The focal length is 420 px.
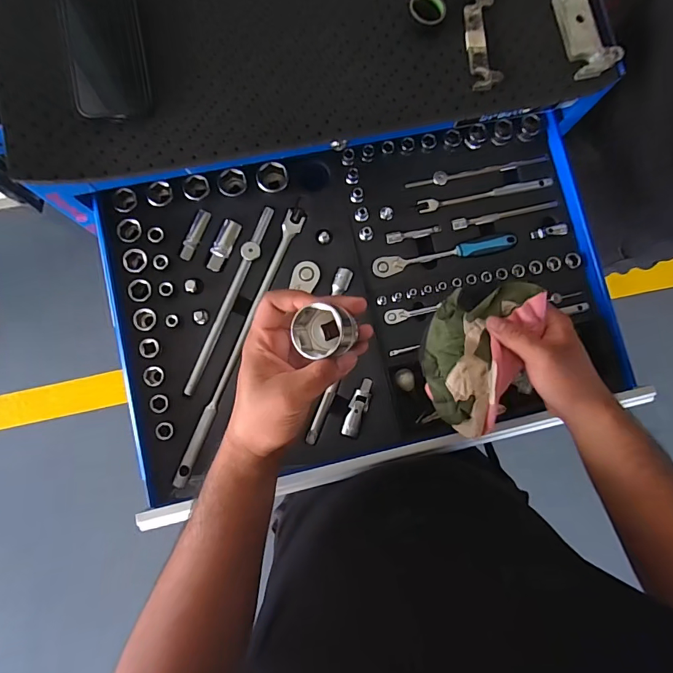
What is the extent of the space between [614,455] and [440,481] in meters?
0.172

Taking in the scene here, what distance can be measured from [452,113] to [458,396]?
319 millimetres

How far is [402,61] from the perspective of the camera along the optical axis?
48.0cm

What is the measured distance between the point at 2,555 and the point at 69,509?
207 mm

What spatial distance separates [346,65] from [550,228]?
324mm

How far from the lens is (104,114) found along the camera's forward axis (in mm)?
452

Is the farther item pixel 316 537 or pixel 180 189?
pixel 180 189

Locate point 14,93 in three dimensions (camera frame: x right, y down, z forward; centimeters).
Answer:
(-33.2, -25.1, 44.1)

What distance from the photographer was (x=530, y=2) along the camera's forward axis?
19.44 inches

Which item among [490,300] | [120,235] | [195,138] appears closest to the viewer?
[490,300]

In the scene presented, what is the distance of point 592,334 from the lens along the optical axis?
1.761ft

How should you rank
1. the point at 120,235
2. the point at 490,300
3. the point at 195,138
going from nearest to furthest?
the point at 490,300 < the point at 195,138 < the point at 120,235

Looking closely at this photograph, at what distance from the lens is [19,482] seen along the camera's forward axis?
1.355 metres

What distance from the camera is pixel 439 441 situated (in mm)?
475

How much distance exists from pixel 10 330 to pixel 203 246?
4.291 feet

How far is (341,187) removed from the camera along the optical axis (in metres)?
0.546

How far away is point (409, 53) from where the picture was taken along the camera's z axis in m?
0.482

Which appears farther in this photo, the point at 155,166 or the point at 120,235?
the point at 120,235

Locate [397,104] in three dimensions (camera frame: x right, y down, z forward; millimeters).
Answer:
(68, -259, 472)

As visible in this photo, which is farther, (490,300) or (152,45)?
(152,45)

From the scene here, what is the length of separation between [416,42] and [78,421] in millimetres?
1478

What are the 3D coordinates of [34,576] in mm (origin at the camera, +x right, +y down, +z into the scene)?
(-939, 748, 1332)

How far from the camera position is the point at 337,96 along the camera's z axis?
1.536 feet
